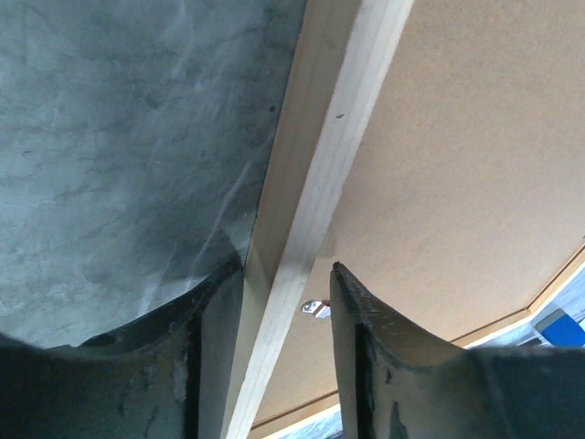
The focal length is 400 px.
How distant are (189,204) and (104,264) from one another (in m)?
0.032

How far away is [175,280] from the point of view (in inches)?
5.54

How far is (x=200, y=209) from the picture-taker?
0.125 metres

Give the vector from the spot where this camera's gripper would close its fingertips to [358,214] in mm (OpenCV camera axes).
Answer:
(28, -20, 0)

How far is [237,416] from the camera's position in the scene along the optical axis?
7.44 inches

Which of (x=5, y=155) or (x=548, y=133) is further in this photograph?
(x=548, y=133)

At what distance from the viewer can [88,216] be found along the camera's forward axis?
0.353ft

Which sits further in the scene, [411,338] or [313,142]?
[313,142]

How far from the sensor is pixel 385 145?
0.432ft

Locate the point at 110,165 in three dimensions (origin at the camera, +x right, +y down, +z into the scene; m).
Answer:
(-0.046, -0.014, 0.101)

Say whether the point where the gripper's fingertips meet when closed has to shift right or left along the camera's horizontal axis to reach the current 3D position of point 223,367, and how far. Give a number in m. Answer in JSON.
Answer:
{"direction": "left", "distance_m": 0.020}

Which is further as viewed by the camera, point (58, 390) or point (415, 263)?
point (415, 263)

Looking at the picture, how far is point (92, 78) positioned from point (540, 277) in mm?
362

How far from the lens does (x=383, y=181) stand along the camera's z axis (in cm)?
14.4

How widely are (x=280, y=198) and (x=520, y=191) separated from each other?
0.487 ft

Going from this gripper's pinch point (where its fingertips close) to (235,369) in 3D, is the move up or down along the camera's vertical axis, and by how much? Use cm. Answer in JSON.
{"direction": "down", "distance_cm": 4.7}

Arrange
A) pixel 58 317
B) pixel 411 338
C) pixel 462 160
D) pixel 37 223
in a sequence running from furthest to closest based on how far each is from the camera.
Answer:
1. pixel 462 160
2. pixel 58 317
3. pixel 37 223
4. pixel 411 338

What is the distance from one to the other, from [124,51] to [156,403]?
7.2 centimetres

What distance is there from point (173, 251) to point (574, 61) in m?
0.167

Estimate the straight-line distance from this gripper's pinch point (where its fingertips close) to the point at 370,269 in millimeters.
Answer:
51

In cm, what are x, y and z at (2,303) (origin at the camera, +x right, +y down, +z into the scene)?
(-8.3, 2.4, 11.3)

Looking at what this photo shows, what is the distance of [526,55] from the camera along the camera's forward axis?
5.30 inches

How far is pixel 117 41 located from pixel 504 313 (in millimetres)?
376

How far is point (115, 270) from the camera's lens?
0.409ft

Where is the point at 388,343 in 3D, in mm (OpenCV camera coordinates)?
(18, 24, 74)

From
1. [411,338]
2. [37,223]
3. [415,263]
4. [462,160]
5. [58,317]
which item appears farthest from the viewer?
[415,263]

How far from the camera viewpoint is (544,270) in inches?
12.68
